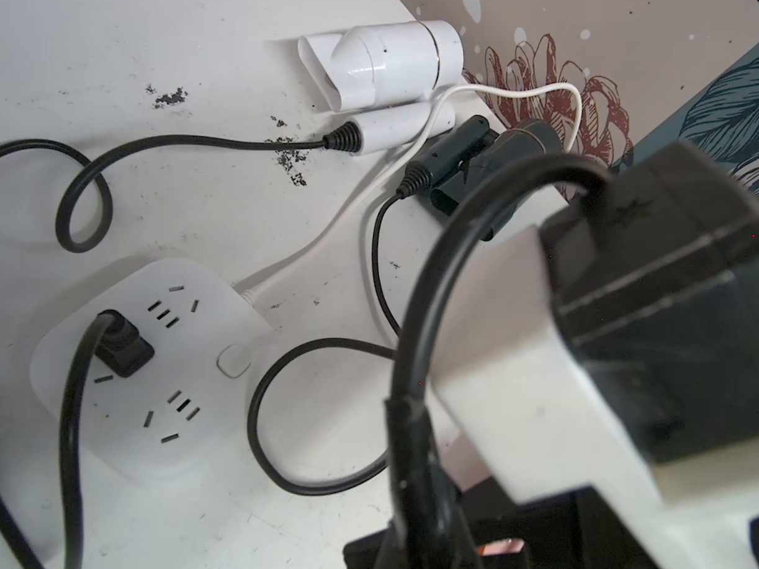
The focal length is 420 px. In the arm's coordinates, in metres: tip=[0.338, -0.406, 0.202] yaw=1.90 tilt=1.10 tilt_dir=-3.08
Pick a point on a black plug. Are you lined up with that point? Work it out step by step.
Black plug: pixel (123, 349)
Spot straight below the gripper: (424, 522)
Offset right in the image ≈ -0.091 m
Offset up in the image ≈ 0.074 m
Image right, in the arm's axes = (cos(yaw), sin(yaw)) = (cos(1.90), sin(1.90)) = (-0.323, 0.946)
Image up, in the arm's axes = (-sin(yaw), cos(yaw)) = (-0.946, -0.323)
Move = offset right * image right + offset up * image up = -0.091 * (-0.323, 0.946) + 0.074 * (-0.946, -0.323) = (-0.041, -0.110) m
Goal = tip + move = (0.338, -0.406) + (-0.041, -0.110) = (0.297, -0.516) m
Distance to move = sqrt((-0.041)^2 + (-0.110)^2) = 0.117 m
Lined up (within 0.02 m)? 0.117 >= 0.02, so no
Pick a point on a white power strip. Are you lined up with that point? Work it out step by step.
White power strip: pixel (156, 416)
Spot straight below the gripper: (424, 522)
Offset right in the image ≈ -0.071 m
Offset up in the image ≈ 0.053 m
Image right, in the arm's axes = (cos(yaw), sin(yaw)) = (cos(1.90), sin(1.90)) = (-0.323, 0.946)
Image up, in the arm's axes = (-sin(yaw), cos(yaw)) = (-0.946, -0.323)
Move = offset right * image right + offset up * image up = -0.071 * (-0.323, 0.946) + 0.053 * (-0.946, -0.323) = (-0.027, -0.084) m
Goal = tip + move = (0.338, -0.406) + (-0.027, -0.084) = (0.311, -0.490) m
Distance to move = sqrt((-0.027)^2 + (-0.084)^2) = 0.088 m
Lined up (within 0.02 m)? 0.088 >= 0.02, so no
